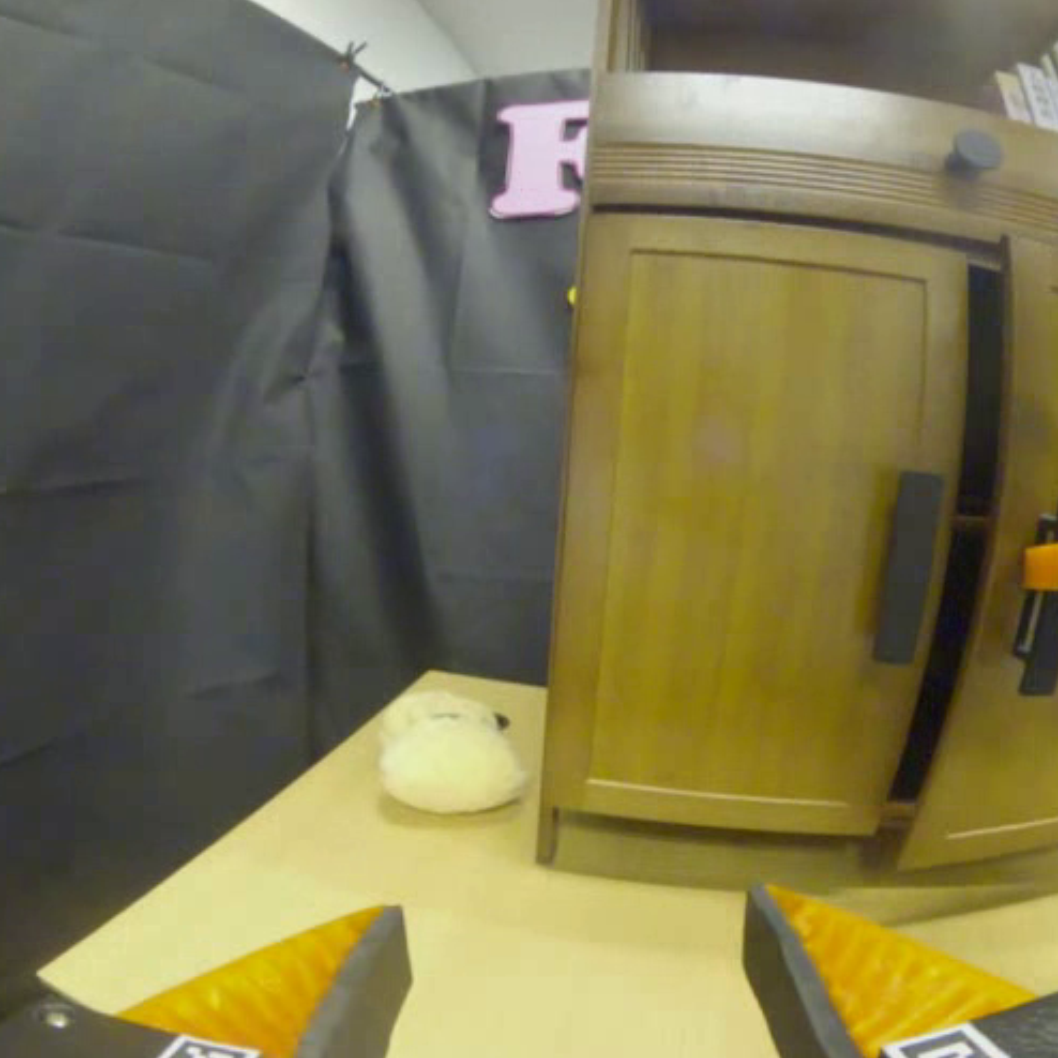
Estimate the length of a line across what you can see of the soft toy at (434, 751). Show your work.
True size ≈ 14.4 cm
Endpoints: (382, 751), (515, 751)
Size in pixels = 515 − 382 = 133 px
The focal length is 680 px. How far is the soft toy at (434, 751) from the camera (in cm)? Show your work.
Depth = focal length × true size ÷ size in pixels = 680 × 14.4 ÷ 133 = 73.6 cm
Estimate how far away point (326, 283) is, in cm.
125.7
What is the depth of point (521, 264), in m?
1.205
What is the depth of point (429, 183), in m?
1.194
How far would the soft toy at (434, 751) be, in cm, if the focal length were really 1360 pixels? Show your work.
Depth = focal length × true size ÷ size in pixels = 1360 × 14.4 ÷ 133 = 147.2 cm
